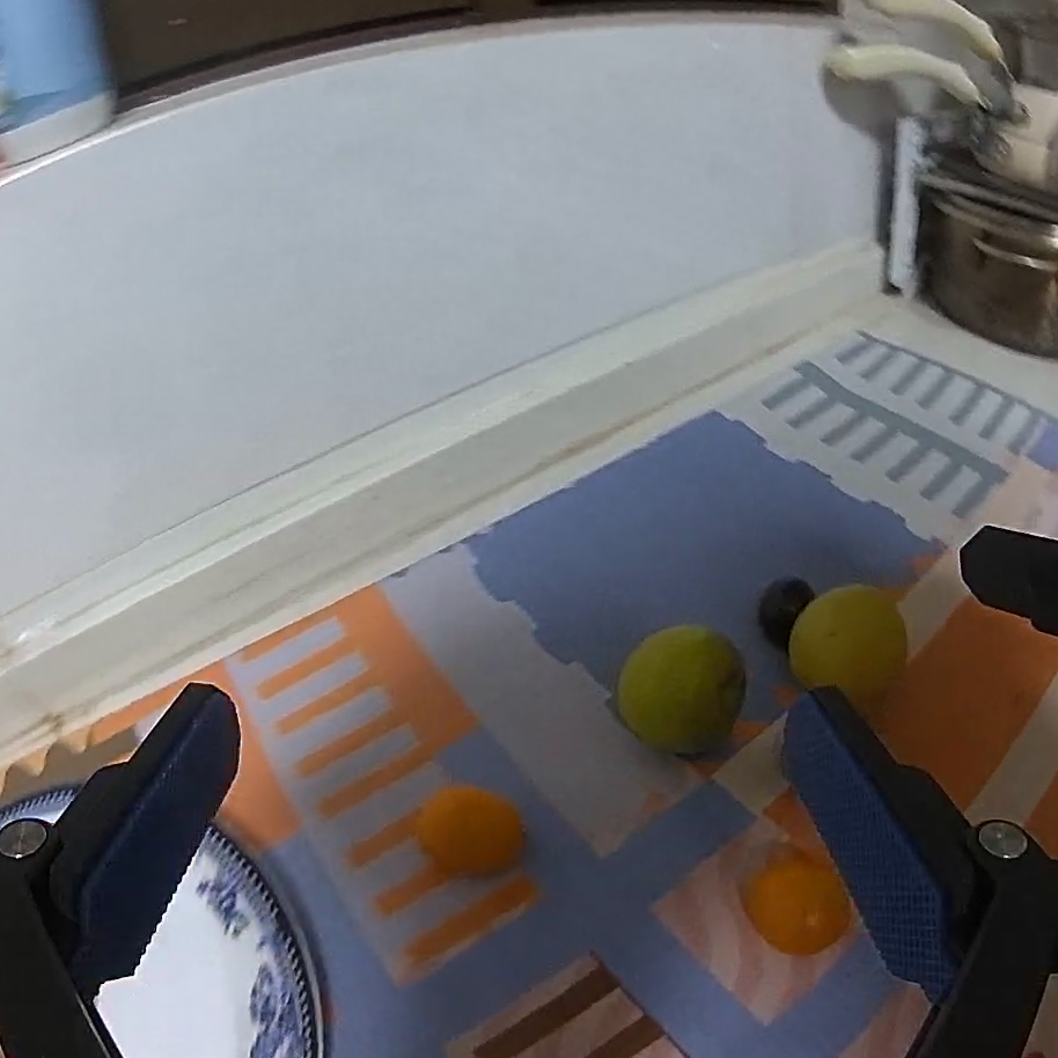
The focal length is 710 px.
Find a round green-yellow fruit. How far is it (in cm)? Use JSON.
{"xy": [683, 677], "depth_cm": 23.9}
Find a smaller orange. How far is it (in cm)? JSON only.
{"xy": [471, 834], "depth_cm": 22.1}
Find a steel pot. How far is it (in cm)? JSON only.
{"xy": [1018, 280], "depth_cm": 43.1}
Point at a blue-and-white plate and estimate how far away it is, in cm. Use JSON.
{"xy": [214, 1022], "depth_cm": 17.9}
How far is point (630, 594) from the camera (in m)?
0.330
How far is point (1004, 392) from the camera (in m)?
0.407
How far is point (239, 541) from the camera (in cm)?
33.3
